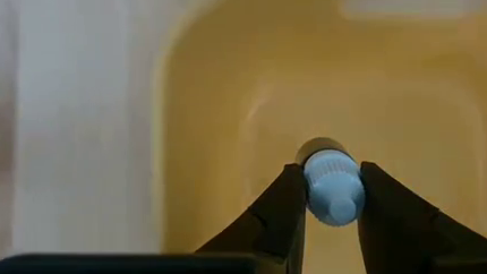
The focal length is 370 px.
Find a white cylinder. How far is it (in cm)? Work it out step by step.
Pixel: (335, 202)
Endpoints: (330, 150), (339, 225)
Apparent size = √((339 − 330)² + (225 − 150)²) = 76 px
True size ≈ 1.9 cm
Depth = focal length × true size ÷ apparent size = 370 × 1.9 ÷ 76 = 9.2 cm
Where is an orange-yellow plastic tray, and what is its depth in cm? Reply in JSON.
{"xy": [461, 99], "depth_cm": 17.2}
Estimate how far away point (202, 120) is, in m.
0.15
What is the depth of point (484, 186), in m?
0.17
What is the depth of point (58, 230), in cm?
15.1
